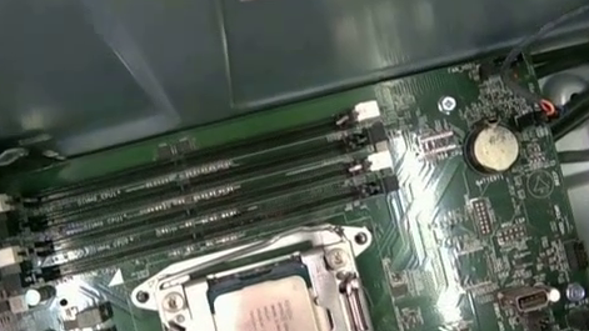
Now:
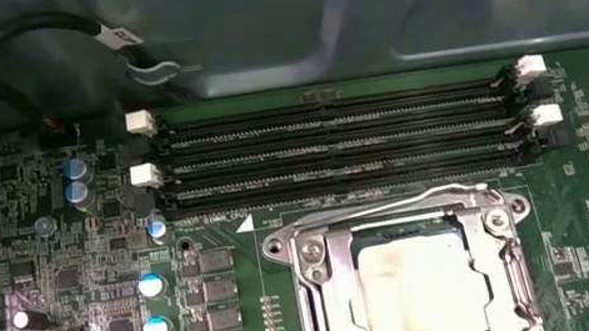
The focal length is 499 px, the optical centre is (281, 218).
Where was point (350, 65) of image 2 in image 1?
[198, 117]
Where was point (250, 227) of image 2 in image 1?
[120, 281]
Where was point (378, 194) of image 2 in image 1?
[233, 238]
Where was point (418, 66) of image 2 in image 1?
[267, 107]
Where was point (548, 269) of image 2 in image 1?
[386, 291]
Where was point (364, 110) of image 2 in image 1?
[216, 159]
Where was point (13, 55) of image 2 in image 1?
out of view
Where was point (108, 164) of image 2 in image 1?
out of view
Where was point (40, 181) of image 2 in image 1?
out of view
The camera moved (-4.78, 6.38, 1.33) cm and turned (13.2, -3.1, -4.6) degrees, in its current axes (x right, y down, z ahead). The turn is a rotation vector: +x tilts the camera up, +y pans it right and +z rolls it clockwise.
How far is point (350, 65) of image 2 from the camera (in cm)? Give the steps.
Same point in image 1: (198, 117)
Lens distortion: small
With the camera's turn undone = (198, 117) rotated by (-13.2, 3.1, 4.6) degrees = (231, 228)
Disparity in y = 228 − 65 = 163 px
Pixels from centre = 228 − 218 = 10 px
Depth = (focal length × move down − pixels from centre × move ahead) ÷ disparity = (499 × 6.38 − 10 × 1.33) ÷ 163 = (3183.62 − 13.3) ÷ 163 = 3170.32 ÷ 163 = 19.4 cm
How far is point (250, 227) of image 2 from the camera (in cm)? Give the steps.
Same point in image 1: (120, 281)
Lens distortion: small
With the camera's turn undone = (120, 281) rotated by (-13.2, 3.1, 4.6) degrees = (132, 388)
Disparity in y = 388 − 227 = 161 px
Pixels from centre = 388 − 218 = 170 px
Depth = (focal length × move down − pixels from centre × move ahead) ÷ disparity = (499 × 6.38 − 170 × 1.33) ÷ 161 = (3183.62 − 226.1) ÷ 161 = 2957.52 ÷ 161 = 18.4 cm
